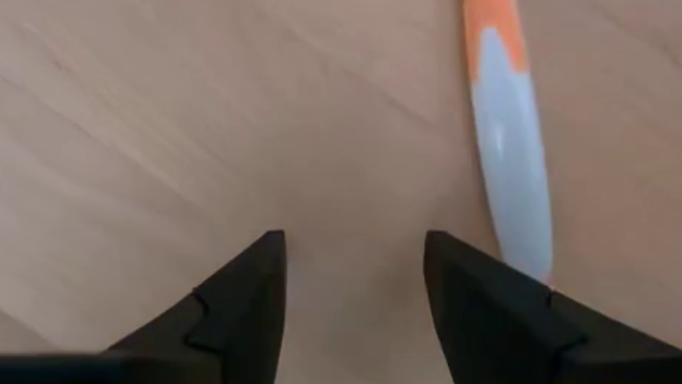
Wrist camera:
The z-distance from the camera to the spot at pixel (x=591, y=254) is 12.0 centimeters.
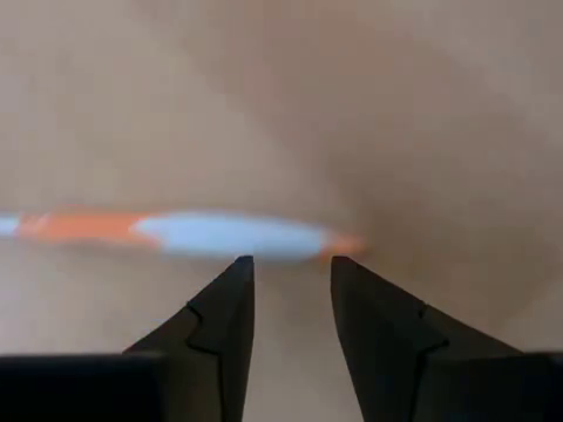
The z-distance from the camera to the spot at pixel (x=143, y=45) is 12.3 centimeters.
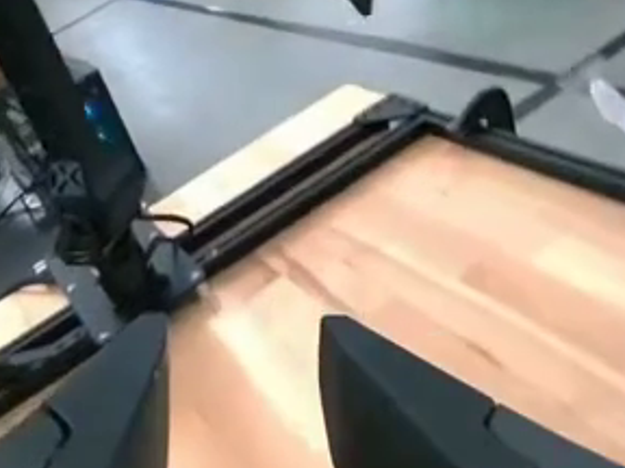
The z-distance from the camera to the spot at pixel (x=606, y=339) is 53.7 centimeters.
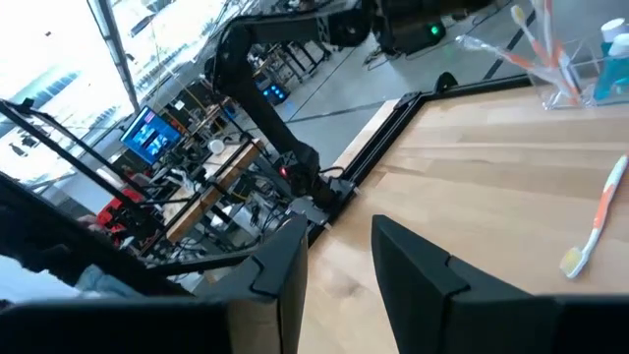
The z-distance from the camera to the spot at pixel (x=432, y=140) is 68.5 centimeters.
